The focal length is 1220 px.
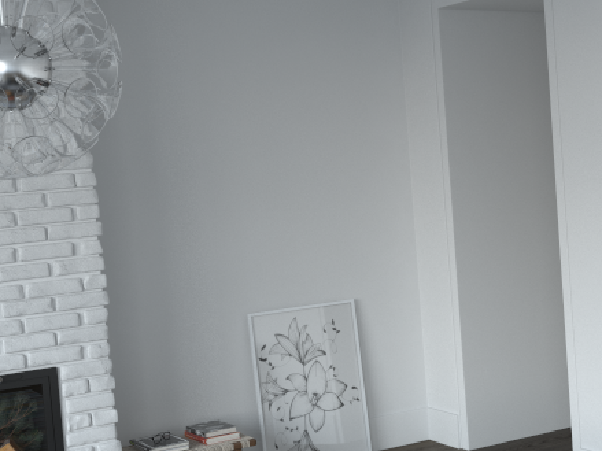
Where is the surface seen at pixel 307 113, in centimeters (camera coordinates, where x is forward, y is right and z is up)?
(669, 4, 61)

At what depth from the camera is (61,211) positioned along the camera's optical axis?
5.51 meters

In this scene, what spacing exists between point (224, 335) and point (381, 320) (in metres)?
0.95

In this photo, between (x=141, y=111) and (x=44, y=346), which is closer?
(x=44, y=346)

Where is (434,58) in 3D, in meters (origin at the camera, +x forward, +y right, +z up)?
(6.64, 0.73, 0.92)

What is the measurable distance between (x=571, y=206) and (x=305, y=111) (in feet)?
5.56

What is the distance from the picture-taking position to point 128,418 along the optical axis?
628cm

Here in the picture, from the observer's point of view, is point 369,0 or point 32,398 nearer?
point 32,398

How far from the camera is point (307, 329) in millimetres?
6664

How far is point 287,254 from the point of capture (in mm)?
6643

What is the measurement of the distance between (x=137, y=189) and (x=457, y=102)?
1.78 meters

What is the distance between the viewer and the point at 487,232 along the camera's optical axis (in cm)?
673

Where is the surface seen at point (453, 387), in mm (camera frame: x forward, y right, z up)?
(6773, 852, -909)

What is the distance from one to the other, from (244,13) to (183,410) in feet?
6.92

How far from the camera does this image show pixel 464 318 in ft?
21.9

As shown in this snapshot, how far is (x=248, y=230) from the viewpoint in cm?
655

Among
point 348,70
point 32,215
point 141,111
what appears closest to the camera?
point 32,215

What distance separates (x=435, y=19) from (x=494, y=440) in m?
2.37

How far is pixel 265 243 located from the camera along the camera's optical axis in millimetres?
6587

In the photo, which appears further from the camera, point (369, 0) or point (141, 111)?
point (369, 0)

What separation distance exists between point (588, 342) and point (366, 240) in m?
1.63

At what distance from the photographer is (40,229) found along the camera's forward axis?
18.0ft

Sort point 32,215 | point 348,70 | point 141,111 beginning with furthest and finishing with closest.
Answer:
1. point 348,70
2. point 141,111
3. point 32,215
